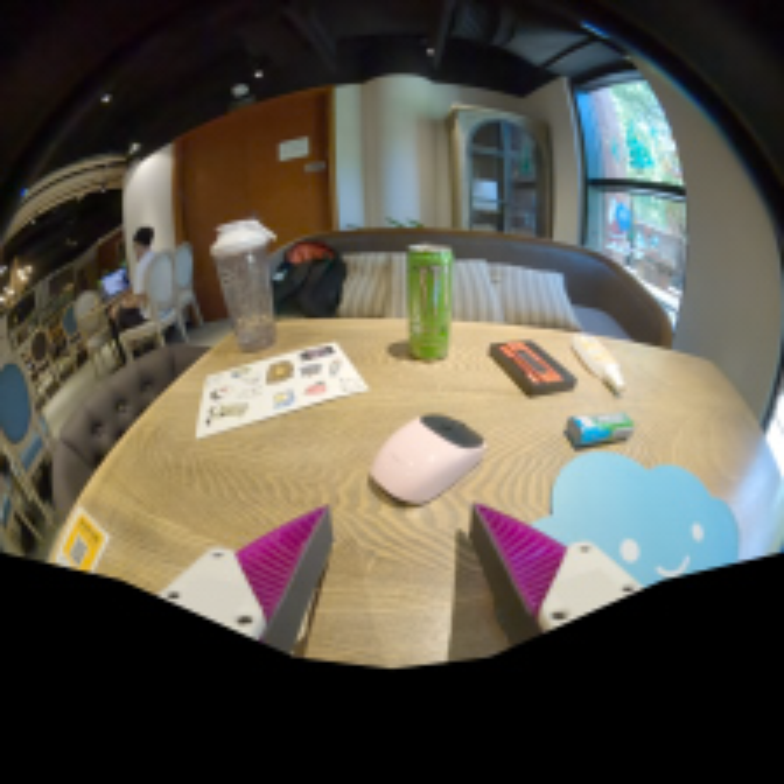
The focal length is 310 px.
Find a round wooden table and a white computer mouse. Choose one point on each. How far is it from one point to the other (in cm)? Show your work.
Round wooden table: pixel (351, 526), depth ≈ 21.0 cm
White computer mouse: pixel (425, 456), depth ≈ 22.9 cm
Difference in the image plane ≈ 7.5 cm
Depth difference = 22.9 - 21.0 = 1.9 cm
Straight-line distance = sqrt(difference in the image plane^2 + depth difference^2) = sqrt(7.5^2 + 1.9^2) = 7.7 cm
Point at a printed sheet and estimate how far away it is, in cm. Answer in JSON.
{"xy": [278, 383], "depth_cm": 38.3}
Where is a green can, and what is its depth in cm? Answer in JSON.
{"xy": [428, 299], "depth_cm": 36.6}
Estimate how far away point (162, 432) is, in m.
0.300
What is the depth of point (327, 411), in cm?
33.1
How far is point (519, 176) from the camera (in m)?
1.899
